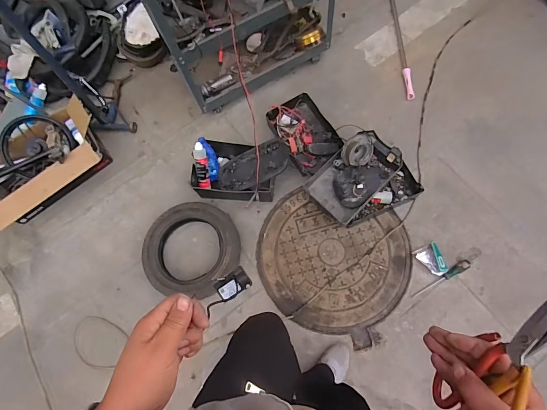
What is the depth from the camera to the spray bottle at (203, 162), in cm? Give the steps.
Opposite edges: (197, 141), (205, 188)
True size across the line of sight: about 19.2 cm
Apparent size = sqrt((205 - 197)^2 + (188 - 141)^2) = 48 px
Focal length: about 340 px
Depth = focal length * true size / apparent size = 340 * 19.2 / 48 = 136.0 cm
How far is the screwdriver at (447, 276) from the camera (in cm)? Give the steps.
Opposite edges: (410, 297), (469, 261)
True size across the line of sight: about 25.9 cm
Apparent size = sqrt((469 - 410)^2 + (297 - 261)^2) = 69 px
Depth = focal length * true size / apparent size = 340 * 25.9 / 69 = 127.6 cm
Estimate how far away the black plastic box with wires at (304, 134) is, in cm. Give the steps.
Opposite edges: (273, 105), (320, 168)
True size across the line of sight: about 34.7 cm
Apparent size = sqrt((320 - 273)^2 + (168 - 105)^2) = 79 px
Depth = focal length * true size / apparent size = 340 * 34.7 / 79 = 149.3 cm
